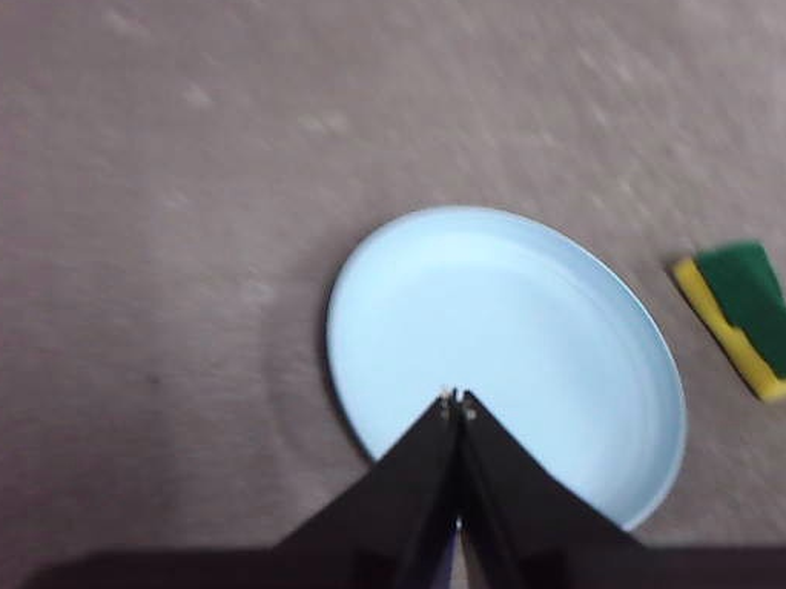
Prompt: If you push the sponge sideways from its left side, as seen from the camera, does it move away from the gripper or toward the gripper?
Response: Away from the gripper

Prompt: From the wrist camera's view, on which side of the gripper, right or left, could another object sit while sharing the sponge's side?
Response: Right

